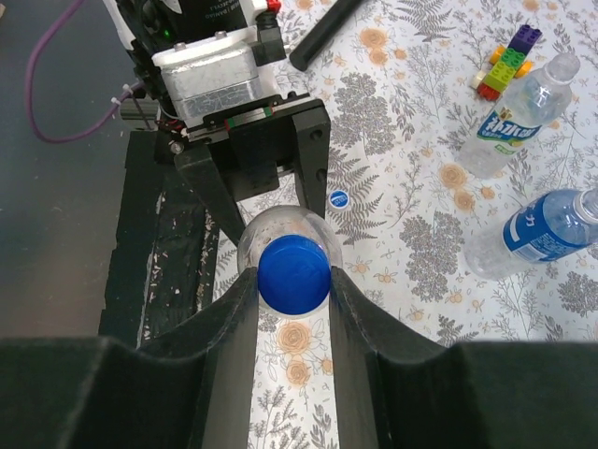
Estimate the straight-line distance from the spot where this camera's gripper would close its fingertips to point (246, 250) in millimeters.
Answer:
64

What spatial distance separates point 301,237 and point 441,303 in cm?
39.0

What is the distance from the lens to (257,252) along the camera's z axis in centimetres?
19.2

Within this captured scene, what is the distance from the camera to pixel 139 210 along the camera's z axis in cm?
52.0

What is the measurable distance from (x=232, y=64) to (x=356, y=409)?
5.77 inches

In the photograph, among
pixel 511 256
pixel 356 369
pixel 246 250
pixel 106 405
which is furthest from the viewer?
pixel 511 256

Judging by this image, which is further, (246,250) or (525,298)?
(525,298)

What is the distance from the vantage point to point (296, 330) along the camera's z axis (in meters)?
0.469

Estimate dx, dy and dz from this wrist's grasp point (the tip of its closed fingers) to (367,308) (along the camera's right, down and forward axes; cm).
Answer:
(2.0, 0.2, -5.0)

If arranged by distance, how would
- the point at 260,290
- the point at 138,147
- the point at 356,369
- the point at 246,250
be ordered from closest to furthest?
the point at 356,369 → the point at 260,290 → the point at 246,250 → the point at 138,147

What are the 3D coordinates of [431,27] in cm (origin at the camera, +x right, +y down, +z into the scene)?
(23.0, -35.0, 63.3)

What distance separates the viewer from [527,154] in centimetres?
55.5

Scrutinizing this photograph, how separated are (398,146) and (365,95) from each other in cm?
10.2

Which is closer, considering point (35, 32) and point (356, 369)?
point (356, 369)

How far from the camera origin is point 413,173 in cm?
54.3

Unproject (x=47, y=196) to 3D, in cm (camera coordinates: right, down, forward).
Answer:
(-36.4, -4.6, 52.5)

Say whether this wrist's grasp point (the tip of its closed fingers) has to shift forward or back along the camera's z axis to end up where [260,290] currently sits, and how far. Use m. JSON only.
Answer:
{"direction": "back", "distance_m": 0.033}

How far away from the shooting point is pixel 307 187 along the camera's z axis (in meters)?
0.249

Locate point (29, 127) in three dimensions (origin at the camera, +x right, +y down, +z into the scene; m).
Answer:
(-0.418, -0.156, 0.562)

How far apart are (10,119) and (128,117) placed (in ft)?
0.609

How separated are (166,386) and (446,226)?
1.707 ft

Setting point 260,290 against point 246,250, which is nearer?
point 260,290

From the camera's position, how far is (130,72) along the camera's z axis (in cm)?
59.5

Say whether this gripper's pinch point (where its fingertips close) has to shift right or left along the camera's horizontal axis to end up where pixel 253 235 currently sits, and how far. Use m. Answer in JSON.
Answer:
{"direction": "left", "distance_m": 0.024}

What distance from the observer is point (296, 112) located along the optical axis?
22.0cm

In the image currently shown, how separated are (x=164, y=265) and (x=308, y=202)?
316 millimetres

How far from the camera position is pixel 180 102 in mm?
164
